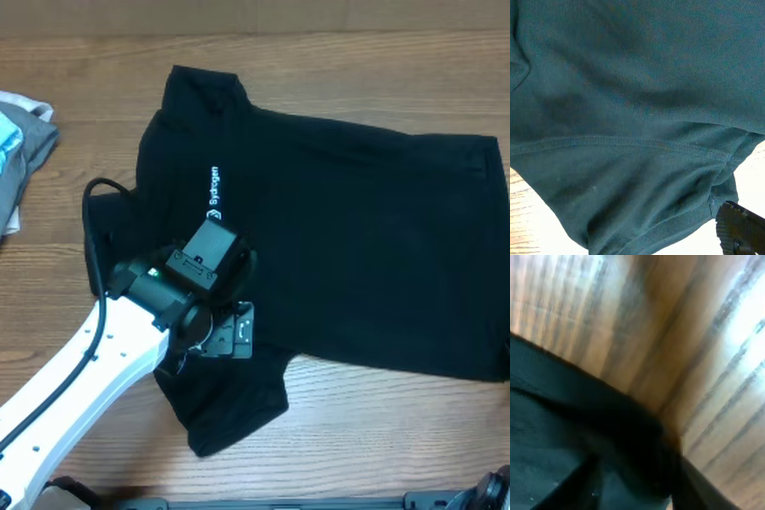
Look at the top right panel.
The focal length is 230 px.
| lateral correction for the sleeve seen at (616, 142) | 0.6 centimetres right |
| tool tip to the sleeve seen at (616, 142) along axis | 9.1 centimetres |
